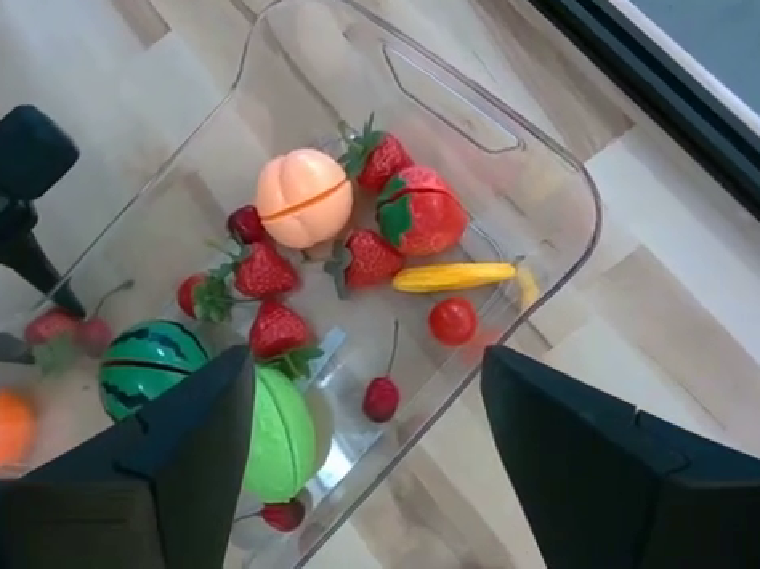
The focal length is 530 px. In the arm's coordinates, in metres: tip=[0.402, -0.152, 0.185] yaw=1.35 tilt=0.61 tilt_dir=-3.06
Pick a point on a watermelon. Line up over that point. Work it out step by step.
Watermelon: at (153, 369)
Spot straight below the gripper: (420, 384)
Offset right in the picture ≈ -0.125 m
Offset up in the picture ≈ 0.006 m
Picture right, in the arm's axes = (cos(yaw), sin(yaw)) = (cos(1.35), sin(1.35)) = (0.219, 0.976)
Picture up, in the arm's axes = (-sin(yaw), cos(yaw)) = (-0.976, 0.219)
Move = offset right * picture right + offset up * picture up = -0.125 * (0.219, 0.976) + 0.006 * (-0.976, 0.219) = (-0.033, -0.121) m
New position = tip + move = (0.402, -0.152) + (-0.033, -0.121) = (0.369, -0.273) m
Distance to move = sqrt((-0.033)^2 + (-0.121)^2) = 0.125 m
Lined up to begin with (within 0.02 m)? 0.125 >= 0.02, so no
